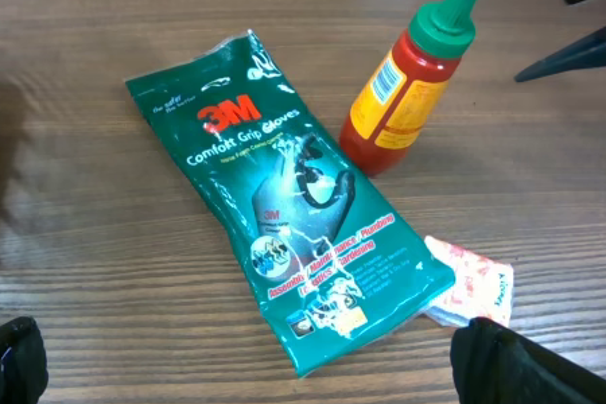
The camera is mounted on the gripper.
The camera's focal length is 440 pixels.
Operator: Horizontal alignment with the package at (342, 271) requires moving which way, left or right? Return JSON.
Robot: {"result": "right"}
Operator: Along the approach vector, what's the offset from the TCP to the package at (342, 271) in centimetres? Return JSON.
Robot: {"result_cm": 18.9}
